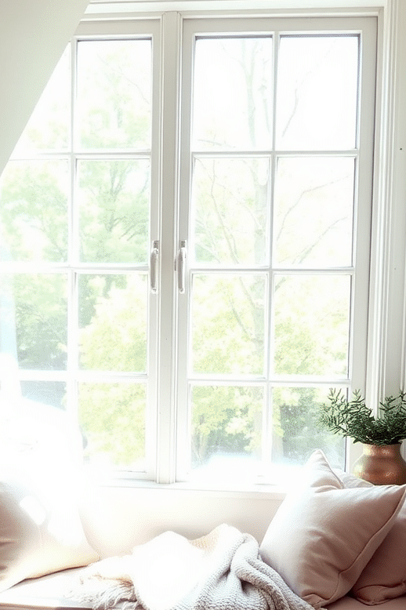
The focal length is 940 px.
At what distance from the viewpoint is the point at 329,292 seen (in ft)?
10.2

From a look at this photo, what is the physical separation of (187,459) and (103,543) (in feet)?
1.29

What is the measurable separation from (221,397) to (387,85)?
1111 mm

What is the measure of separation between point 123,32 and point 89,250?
71cm

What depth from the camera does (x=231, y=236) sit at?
3.13 m

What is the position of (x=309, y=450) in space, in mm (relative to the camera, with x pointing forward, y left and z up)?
(3099, -350, -481)

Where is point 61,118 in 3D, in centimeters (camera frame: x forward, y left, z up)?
(316, 47, 62)

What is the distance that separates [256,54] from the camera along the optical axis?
10.3ft

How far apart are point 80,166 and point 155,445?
0.96m

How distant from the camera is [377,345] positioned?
3.01 m

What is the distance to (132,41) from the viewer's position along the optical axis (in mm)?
3149

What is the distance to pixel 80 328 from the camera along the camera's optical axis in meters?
3.15

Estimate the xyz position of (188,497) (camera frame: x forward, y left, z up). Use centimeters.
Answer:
(298, 5, -62)

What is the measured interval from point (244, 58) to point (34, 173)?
0.79 metres

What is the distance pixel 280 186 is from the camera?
3114mm

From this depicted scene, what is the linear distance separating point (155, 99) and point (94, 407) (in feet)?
3.38

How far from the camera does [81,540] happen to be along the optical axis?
2824 millimetres

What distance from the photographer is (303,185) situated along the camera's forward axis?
3115 millimetres
